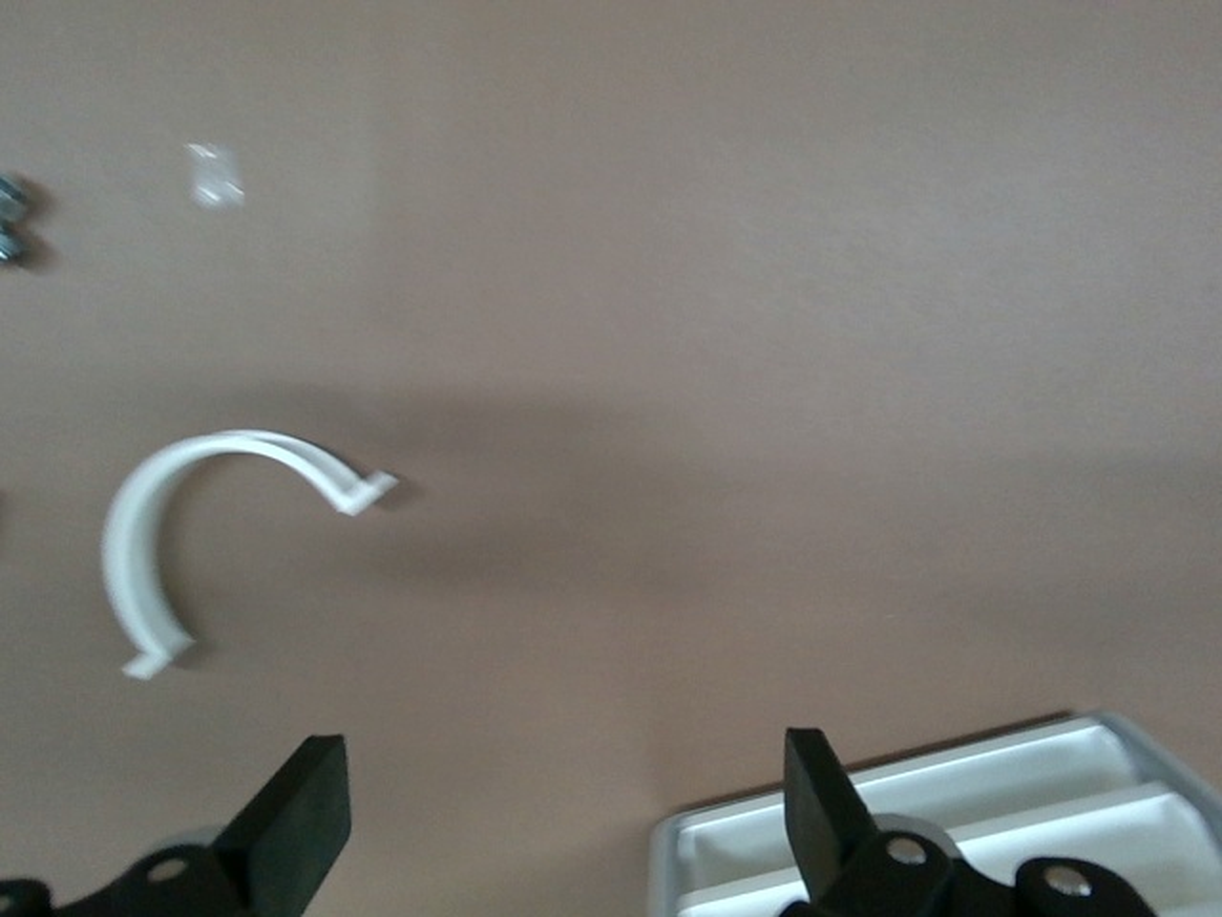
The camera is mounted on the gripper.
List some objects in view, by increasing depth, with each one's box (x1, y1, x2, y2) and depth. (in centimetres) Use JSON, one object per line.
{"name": "white plastic tray", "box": [649, 714, 1222, 917], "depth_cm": 39.6}
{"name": "white curved plastic part", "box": [101, 430, 397, 680], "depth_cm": 43.0}

